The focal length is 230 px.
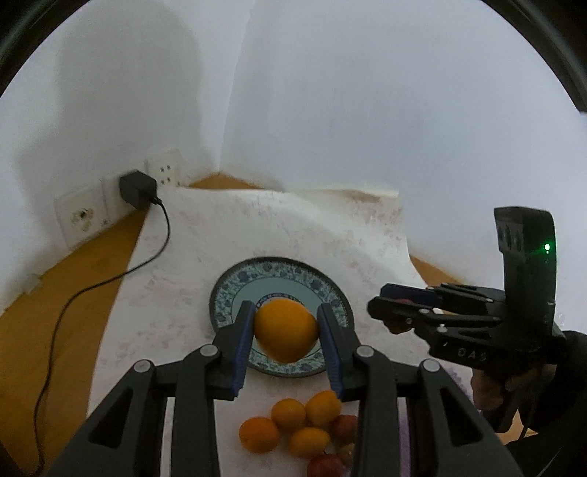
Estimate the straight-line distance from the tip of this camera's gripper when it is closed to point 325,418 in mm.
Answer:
124

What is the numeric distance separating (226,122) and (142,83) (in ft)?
0.88

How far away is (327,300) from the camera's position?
299mm

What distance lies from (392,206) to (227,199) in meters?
0.33

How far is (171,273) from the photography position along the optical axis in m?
0.27

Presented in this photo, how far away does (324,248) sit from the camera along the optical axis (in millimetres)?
404

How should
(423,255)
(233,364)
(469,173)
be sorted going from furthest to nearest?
(423,255)
(469,173)
(233,364)

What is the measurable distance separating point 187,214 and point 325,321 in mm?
322

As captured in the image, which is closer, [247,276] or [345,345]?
[345,345]

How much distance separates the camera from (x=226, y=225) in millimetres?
373

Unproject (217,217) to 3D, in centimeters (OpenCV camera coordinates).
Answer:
(-11.7, -5.8, 37.3)

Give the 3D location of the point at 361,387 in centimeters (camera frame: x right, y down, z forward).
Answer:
(2.5, 4.5, 6.2)

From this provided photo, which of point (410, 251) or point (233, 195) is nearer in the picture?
point (233, 195)

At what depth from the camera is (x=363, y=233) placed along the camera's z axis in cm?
47.8

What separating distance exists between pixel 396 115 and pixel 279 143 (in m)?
0.26

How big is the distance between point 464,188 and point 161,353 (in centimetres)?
57.6

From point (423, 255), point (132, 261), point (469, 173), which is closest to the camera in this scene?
point (132, 261)

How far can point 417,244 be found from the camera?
1.497 ft

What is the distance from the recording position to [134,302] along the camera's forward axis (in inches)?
8.78

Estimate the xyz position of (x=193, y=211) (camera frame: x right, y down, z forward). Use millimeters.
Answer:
(-156, -68, 357)

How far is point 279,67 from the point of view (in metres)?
0.36

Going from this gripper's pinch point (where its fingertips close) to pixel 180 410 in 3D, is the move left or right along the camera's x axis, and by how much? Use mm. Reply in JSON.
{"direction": "left", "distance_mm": 29}

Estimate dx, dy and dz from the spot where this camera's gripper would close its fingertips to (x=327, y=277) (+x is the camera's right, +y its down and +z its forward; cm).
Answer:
(6.1, 0.3, 18.7)

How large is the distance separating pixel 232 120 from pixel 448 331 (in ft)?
1.85

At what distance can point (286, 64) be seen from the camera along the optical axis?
0.36m

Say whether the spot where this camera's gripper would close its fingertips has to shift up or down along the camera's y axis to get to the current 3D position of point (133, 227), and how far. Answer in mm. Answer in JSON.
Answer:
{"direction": "up", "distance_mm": 76}

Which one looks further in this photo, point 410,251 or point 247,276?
point 410,251
